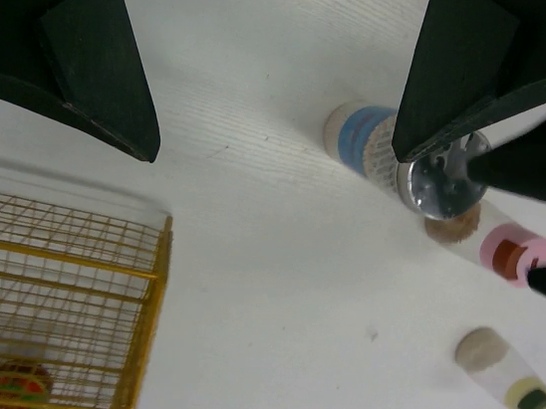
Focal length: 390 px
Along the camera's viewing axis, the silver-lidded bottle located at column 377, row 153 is 10.0 inches out.
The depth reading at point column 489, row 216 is 13.6 inches.
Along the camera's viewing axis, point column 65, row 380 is 14.3 inches out.
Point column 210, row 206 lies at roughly 13.9 inches from the camera.
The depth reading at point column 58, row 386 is 15.0 inches.
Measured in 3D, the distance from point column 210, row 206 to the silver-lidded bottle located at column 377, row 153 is 6.4 inches.
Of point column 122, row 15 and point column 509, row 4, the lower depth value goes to point column 509, row 4.
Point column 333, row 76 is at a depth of 13.3 inches.
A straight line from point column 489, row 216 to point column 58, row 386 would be 17.2 inches long.
